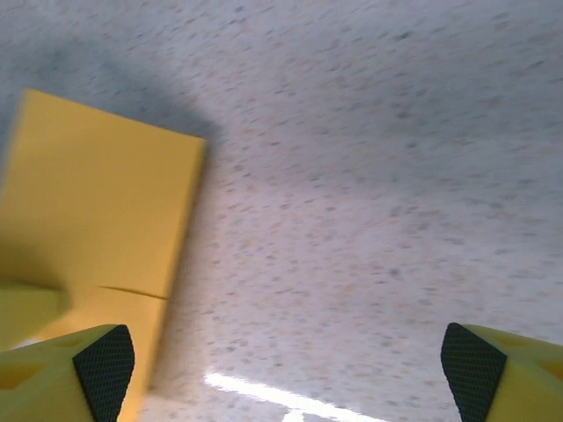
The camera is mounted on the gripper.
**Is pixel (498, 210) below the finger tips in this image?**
no

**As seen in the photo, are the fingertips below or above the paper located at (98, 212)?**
below

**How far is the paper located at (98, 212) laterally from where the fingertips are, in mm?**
left 108

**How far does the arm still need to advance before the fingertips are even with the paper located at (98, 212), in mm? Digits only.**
108

